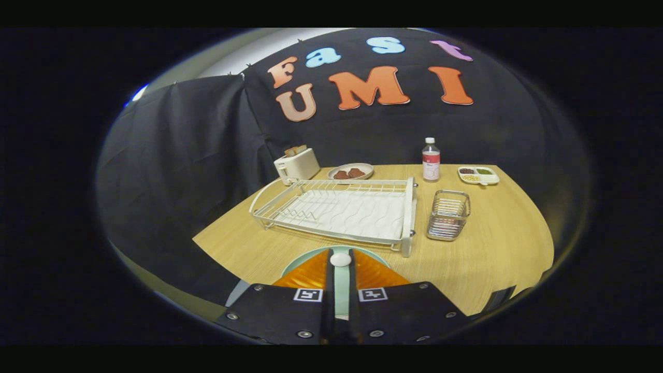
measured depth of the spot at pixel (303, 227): 39.2cm
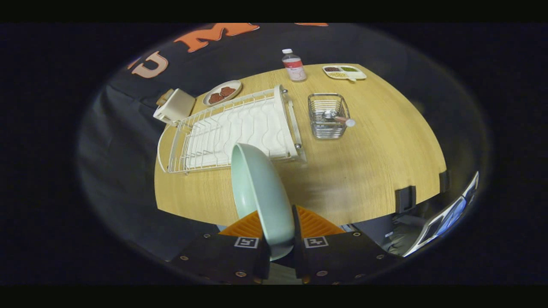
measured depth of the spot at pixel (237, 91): 46.0cm
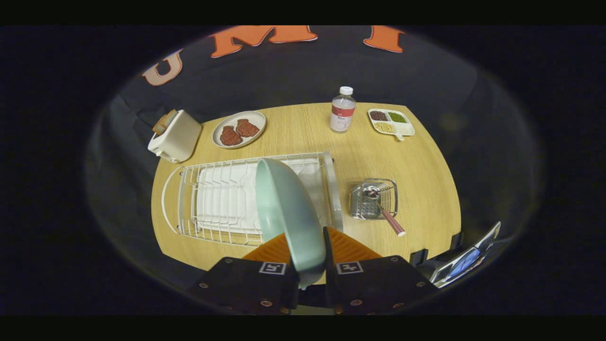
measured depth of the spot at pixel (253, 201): 36.9cm
